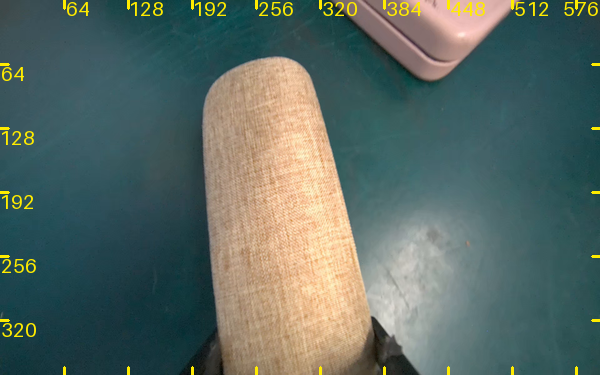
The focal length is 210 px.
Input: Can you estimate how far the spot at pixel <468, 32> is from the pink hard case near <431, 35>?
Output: 17 mm
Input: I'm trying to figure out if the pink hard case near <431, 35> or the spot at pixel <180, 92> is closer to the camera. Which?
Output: The pink hard case near <431, 35>
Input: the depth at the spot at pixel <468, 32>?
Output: 111 mm
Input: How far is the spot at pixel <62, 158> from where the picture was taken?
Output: 130 mm
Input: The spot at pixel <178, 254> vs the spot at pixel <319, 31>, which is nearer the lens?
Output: The spot at pixel <178, 254>
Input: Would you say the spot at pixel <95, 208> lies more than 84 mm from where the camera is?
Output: Yes
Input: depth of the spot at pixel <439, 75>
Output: 130 mm
